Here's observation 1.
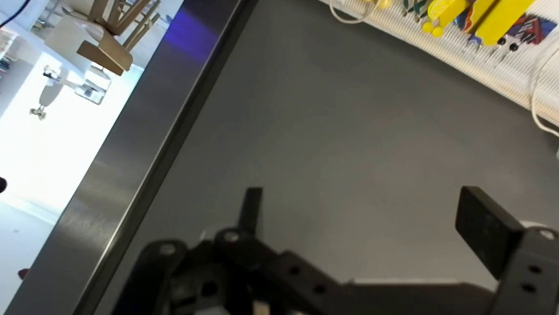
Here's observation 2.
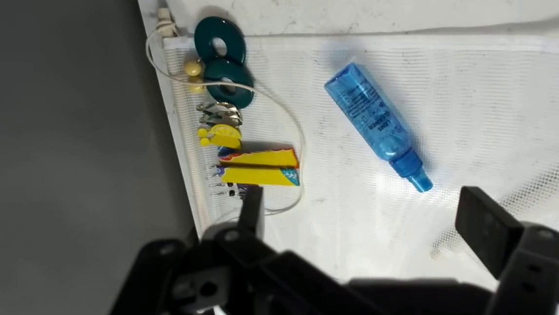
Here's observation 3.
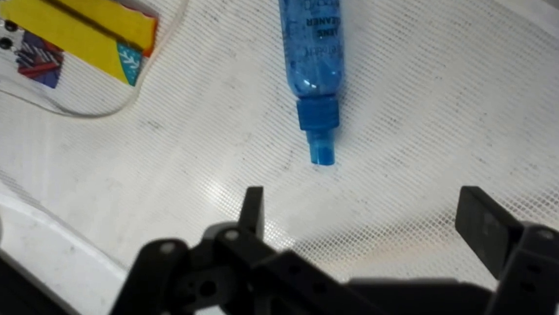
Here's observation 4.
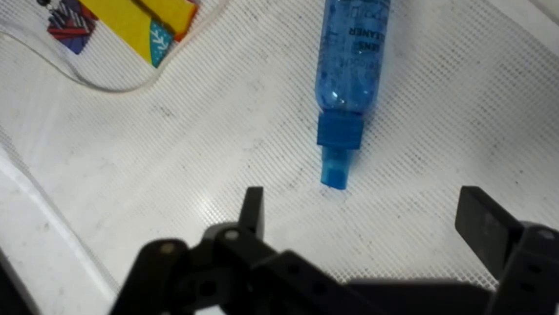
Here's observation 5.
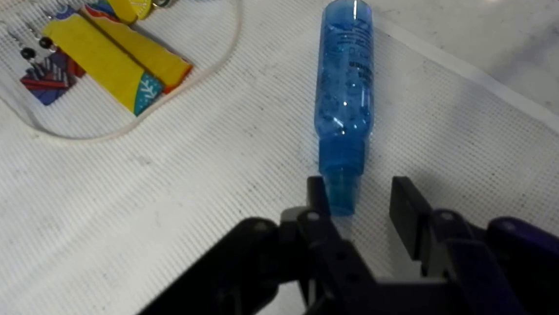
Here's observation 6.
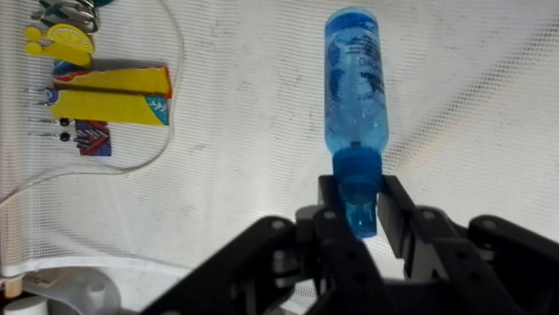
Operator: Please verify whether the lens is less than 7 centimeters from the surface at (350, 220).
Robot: nope
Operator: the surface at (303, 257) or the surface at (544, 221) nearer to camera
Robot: the surface at (303, 257)
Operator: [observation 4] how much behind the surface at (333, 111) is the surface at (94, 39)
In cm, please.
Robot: 6.6 centimeters
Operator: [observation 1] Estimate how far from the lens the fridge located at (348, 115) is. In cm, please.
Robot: 44.3 centimeters
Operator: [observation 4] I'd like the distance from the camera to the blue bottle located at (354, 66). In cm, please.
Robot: 17.1 centimeters
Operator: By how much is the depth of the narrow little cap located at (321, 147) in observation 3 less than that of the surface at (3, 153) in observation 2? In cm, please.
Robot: 11.5 centimeters
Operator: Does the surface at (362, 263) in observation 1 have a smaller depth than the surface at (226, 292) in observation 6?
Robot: nope
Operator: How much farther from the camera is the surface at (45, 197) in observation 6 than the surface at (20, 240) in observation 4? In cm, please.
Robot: 4.6 centimeters
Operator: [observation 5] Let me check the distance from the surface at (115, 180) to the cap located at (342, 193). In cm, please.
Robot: 12.5 centimeters
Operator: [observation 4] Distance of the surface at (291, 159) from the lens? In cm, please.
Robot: 20.6 centimeters
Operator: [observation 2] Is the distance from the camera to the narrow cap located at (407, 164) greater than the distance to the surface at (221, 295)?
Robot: yep
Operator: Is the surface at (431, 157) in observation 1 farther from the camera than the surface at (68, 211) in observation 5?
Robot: yep
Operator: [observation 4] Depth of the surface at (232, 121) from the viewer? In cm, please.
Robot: 21.6 centimeters
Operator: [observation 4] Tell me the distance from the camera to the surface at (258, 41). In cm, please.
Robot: 20.8 centimeters
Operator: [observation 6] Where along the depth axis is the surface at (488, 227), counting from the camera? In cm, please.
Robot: 11.5 centimeters
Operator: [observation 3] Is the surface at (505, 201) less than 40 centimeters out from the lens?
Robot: yep
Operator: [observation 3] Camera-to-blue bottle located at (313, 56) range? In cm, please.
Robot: 18.5 centimeters
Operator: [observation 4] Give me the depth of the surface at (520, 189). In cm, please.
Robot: 17.0 centimeters
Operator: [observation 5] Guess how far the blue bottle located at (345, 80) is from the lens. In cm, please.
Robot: 18.8 centimeters
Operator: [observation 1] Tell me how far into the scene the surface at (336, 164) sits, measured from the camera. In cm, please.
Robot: 43.2 centimeters
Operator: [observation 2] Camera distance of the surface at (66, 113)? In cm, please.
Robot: 36.2 centimeters
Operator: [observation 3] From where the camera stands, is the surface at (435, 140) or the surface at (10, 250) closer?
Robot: the surface at (435, 140)
